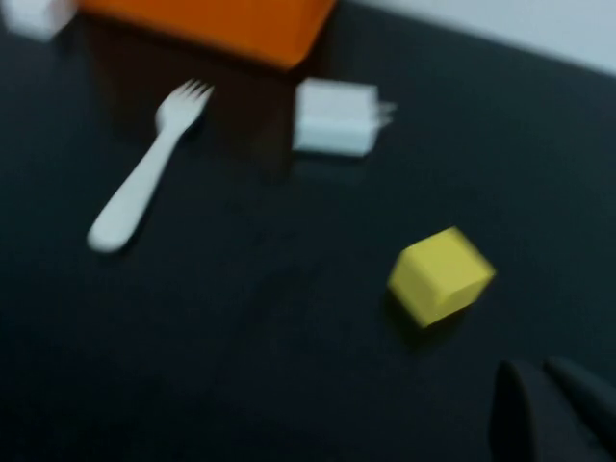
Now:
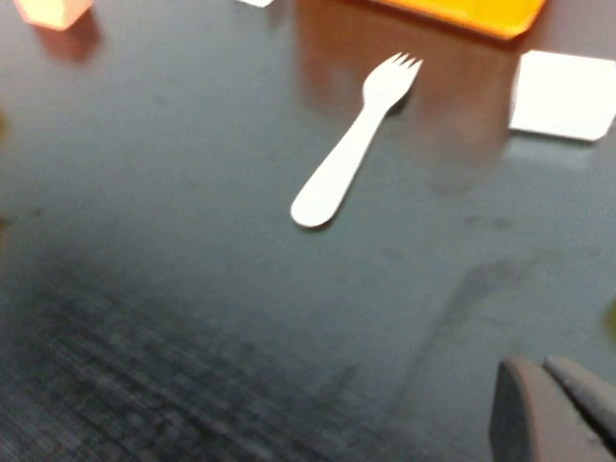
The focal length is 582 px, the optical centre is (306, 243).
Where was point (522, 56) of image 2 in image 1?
[300, 84]
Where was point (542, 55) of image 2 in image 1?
[316, 81]
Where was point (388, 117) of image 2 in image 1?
[184, 140]
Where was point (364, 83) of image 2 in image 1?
[158, 111]
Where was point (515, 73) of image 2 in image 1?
[296, 100]
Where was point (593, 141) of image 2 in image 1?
[362, 158]
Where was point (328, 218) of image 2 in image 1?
[124, 245]
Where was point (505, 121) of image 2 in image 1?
[289, 144]
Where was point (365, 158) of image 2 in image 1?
[162, 182]
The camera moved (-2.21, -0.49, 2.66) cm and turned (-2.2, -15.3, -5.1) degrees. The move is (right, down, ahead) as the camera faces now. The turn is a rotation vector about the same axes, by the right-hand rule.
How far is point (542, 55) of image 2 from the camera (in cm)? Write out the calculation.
Same point in image 1: (316, 81)
Lens distortion: small
With the camera's turn undone = (316, 81) rotated by (2.2, 15.3, 5.1) degrees = (494, 57)
Disparity in x = 494 - 542 = -48 px
Pixels from centre = 494 - 306 = 188 px
Depth = (focal length * move right - pixels from centre * move ahead) / disparity = (582 * (-2.21) - 188 * 2.66) / (-48) = (-1286.22 - 500.08) / (-48) = -1786.3 / (-48) = 37.2 cm
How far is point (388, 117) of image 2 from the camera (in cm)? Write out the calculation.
Same point in image 1: (184, 140)
Lens distortion: small
With the camera's turn undone = (184, 140) rotated by (2.2, 15.3, 5.1) degrees = (351, 115)
Disparity in x = 351 - 388 = -37 px
Pixels from centre = 351 - 306 = 45 px
Depth = (focal length * move right - pixels from centre * move ahead) / disparity = (582 * (-2.21) - 45 * 2.66) / (-37) = (-1286.22 - 119.7) / (-37) = -1405.92 / (-37) = 38.0 cm
